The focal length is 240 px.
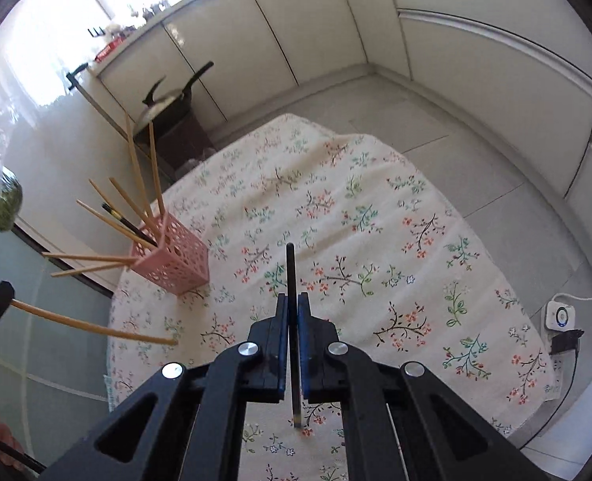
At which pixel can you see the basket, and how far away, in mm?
(175, 263), 290 mm

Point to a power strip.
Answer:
(560, 317)

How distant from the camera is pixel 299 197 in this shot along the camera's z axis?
357 mm

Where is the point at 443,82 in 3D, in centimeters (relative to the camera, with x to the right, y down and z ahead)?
(51.2, -54.6, 59.4)

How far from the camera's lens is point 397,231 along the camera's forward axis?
26.7cm

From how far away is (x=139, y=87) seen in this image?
0.812 m

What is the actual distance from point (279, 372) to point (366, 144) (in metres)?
0.382

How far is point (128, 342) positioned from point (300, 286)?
33.8 centimetres

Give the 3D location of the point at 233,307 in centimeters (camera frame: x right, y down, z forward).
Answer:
(-8.0, 8.6, 29.8)

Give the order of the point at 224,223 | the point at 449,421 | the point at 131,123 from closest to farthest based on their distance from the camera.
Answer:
the point at 449,421, the point at 224,223, the point at 131,123

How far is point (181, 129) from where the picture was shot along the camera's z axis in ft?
2.756

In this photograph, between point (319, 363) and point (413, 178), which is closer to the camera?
point (319, 363)

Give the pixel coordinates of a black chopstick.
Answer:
(290,269)

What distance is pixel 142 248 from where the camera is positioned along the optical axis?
1.015 ft

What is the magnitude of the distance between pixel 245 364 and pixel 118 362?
1.435 feet

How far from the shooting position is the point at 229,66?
89.4 centimetres

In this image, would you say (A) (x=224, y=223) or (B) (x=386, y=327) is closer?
(B) (x=386, y=327)

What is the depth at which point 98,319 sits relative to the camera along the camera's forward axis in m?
0.396

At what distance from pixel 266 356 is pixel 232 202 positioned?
1.145 ft

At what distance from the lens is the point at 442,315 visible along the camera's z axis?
0.201 meters

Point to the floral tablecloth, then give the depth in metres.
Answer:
(376, 226), 0.281 metres
